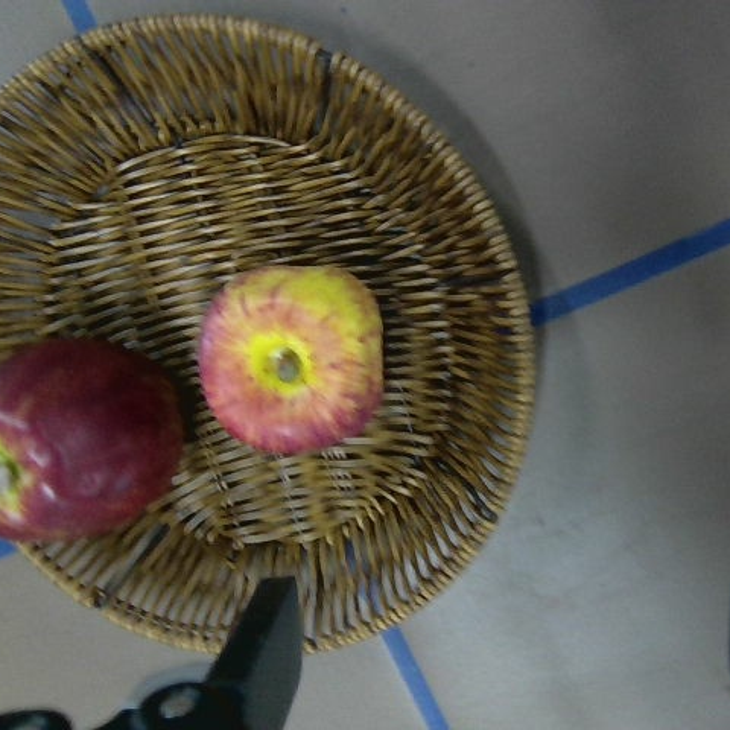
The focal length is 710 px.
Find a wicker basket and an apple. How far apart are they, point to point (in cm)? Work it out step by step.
Wicker basket: pixel (175, 152), depth ≈ 29.0 cm
Apple: pixel (291, 358), depth ≈ 23.5 cm
Gap across the image ≈ 10.4 cm
Depth gap = 29.0 - 23.5 = 5.5 cm
Total distance = √(gap across the image² + depth gap²) = √(10.4² + 5.5²) = 11.8 cm
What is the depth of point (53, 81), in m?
0.26
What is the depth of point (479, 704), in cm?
33.2
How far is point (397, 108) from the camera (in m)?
0.24
